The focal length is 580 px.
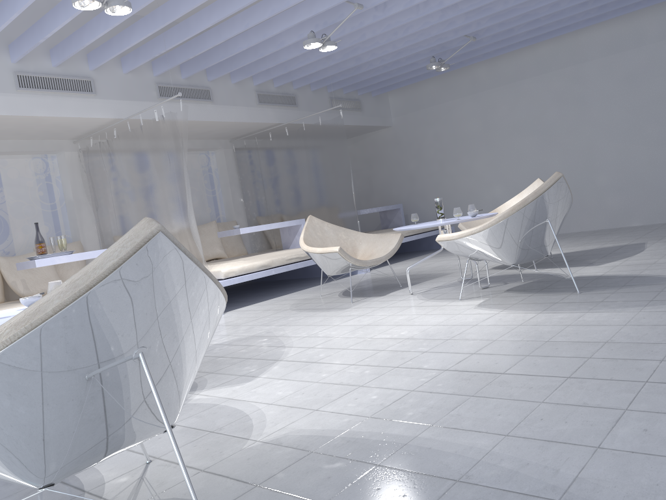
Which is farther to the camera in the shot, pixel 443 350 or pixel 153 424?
pixel 443 350

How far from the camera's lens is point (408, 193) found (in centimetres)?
927

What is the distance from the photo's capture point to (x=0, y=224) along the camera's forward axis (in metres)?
5.90

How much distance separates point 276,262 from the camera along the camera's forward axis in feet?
18.7

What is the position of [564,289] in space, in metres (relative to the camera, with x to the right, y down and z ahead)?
(1.50, 0.26, 3.75)

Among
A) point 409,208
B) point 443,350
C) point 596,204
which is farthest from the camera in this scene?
point 409,208

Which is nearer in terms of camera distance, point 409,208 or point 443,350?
point 443,350

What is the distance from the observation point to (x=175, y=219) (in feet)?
17.5

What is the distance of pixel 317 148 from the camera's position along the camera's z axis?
6969 mm

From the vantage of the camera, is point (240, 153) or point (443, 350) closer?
point (443, 350)

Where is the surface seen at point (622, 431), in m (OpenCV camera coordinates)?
(0.79, 0.49, 1.56)

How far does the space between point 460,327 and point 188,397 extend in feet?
4.82

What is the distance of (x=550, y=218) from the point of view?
3642mm

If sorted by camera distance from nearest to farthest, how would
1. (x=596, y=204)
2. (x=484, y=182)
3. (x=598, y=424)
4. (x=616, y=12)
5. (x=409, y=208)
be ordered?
1. (x=598, y=424)
2. (x=616, y=12)
3. (x=596, y=204)
4. (x=484, y=182)
5. (x=409, y=208)

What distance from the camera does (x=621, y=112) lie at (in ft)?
23.4

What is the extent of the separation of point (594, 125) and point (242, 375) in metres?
6.26

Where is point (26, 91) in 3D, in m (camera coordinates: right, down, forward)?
(-2.68, -1.38, 5.04)

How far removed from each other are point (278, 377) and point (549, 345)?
1229 millimetres

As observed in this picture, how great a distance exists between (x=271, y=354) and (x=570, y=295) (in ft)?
6.06

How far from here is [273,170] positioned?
24.7ft

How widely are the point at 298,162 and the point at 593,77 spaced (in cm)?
386

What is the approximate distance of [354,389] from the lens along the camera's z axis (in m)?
2.33

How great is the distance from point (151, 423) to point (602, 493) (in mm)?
1067
